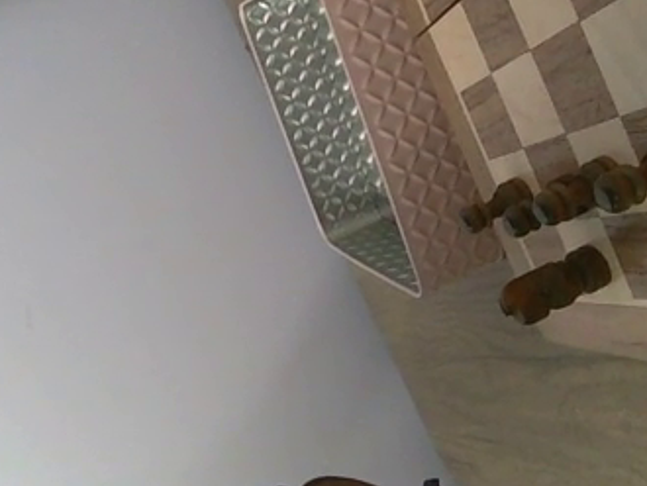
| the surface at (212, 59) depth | 81.6 cm |
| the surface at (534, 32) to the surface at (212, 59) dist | 61.6 cm |
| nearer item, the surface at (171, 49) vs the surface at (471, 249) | the surface at (471, 249) |
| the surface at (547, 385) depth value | 41.3 cm |
